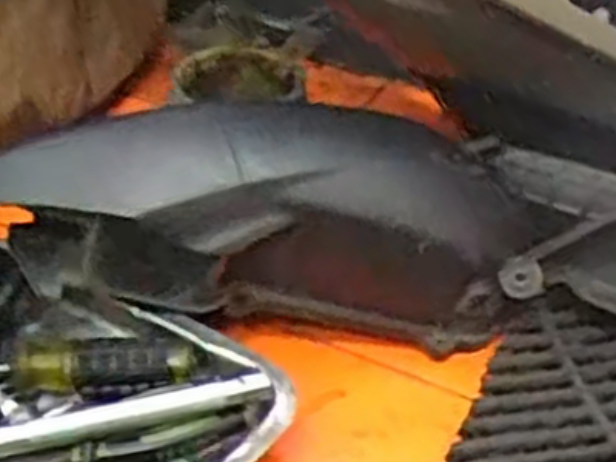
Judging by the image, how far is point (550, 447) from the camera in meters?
0.620

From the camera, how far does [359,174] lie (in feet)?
2.191

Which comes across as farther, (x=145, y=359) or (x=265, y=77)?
(x=265, y=77)

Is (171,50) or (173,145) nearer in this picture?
(173,145)

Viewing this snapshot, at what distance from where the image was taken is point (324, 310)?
664 mm

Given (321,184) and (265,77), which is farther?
(265,77)

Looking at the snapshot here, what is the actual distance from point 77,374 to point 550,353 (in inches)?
11.07

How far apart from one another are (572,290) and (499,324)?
4.8cm

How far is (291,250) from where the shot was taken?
0.645 m

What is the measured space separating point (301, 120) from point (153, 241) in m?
0.128

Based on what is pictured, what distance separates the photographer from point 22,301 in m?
0.672

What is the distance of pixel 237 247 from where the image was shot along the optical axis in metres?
0.634

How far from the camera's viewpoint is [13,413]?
0.604 meters

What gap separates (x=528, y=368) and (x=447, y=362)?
49 millimetres

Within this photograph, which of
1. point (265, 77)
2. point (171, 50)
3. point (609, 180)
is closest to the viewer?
point (609, 180)

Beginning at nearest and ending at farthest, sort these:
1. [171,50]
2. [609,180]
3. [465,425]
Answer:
[465,425] → [609,180] → [171,50]

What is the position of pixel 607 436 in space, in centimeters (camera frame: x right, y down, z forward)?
(17.0, 11.7, 63.5)

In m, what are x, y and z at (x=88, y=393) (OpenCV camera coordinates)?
(-0.124, 0.092, 0.618)

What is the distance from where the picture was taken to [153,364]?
0.620 m

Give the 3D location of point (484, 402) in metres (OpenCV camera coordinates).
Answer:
(0.100, 0.098, 0.633)

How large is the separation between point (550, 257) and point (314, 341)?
148 millimetres

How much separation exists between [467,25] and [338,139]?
0.481ft

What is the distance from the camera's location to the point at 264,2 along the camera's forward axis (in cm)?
91.7
